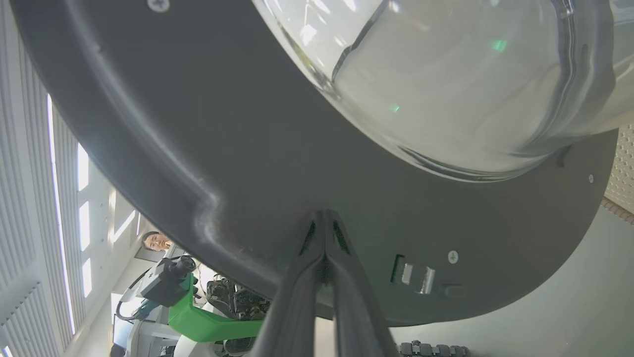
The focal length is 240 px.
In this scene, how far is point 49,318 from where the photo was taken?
261.0cm
